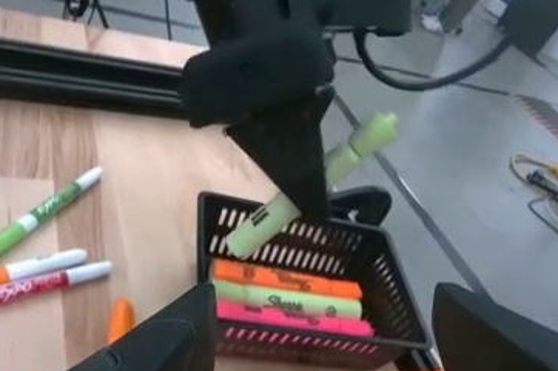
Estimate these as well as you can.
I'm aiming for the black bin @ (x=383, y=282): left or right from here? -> Right.
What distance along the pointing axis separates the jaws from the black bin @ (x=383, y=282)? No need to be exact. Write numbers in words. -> Two hundred forty-one millimetres.
